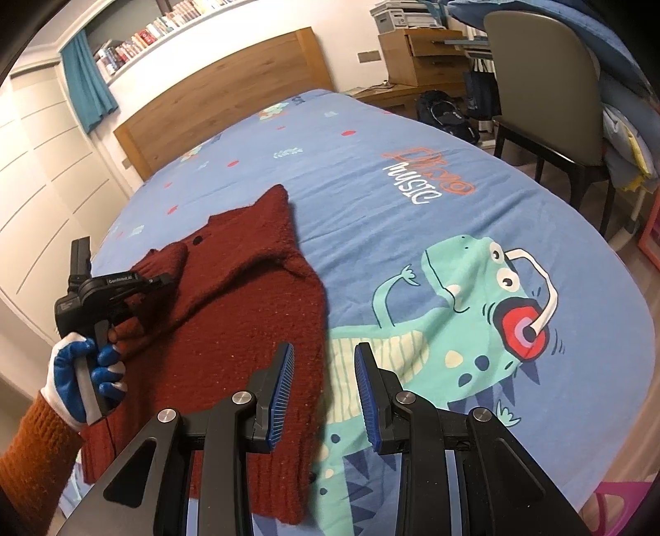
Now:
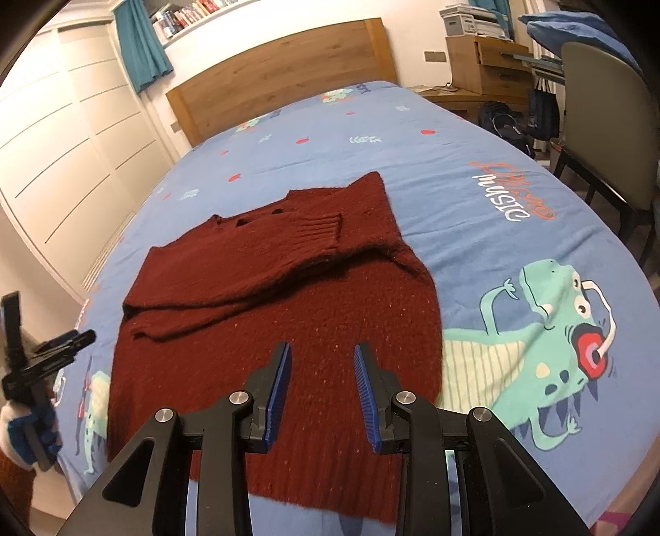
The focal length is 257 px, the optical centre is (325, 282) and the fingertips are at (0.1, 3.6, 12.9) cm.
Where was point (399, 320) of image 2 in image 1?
[283, 325]
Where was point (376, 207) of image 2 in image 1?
[272, 218]
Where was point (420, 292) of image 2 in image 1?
[306, 294]
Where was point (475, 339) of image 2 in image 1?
[365, 335]
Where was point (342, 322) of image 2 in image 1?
[237, 333]
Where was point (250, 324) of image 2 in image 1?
[170, 344]
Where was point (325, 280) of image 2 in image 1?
[226, 296]
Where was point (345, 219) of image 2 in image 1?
[246, 235]
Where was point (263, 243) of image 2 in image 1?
[182, 269]
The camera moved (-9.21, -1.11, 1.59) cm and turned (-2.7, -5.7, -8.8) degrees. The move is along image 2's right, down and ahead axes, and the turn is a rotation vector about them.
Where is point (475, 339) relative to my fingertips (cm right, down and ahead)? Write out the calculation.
Same point in image 1: (365, 335)
Lens distortion: too large to triangulate
Depth: about 21.3 cm
Right of the camera: about 14.5 cm
Down from the camera: about 5.5 cm
From the fingertips = (right, down, depth) - fingertips = (14.5, 5.5, 21.3) - (0.1, 3.6, 12.9) = (14.4, 1.9, 8.4) cm
Between the fingers? no
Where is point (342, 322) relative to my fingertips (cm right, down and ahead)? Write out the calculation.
Same point in image 1: (237, 333)
Lens distortion: too large to triangulate
Depth: about 25.5 cm
Right of the camera = (x - centre x) * depth / focal length = (342 - 325) * 25.5 / 257 = 1.7 cm
Down from the camera = (y - centre y) * depth / focal length = (322 - 282) * 25.5 / 257 = 4.0 cm
From the fingertips = (right, down, depth) - fingertips = (1.7, 4.0, 25.5) - (0.1, 3.6, 12.9) = (1.6, 0.4, 12.6) cm
Between the fingers? no
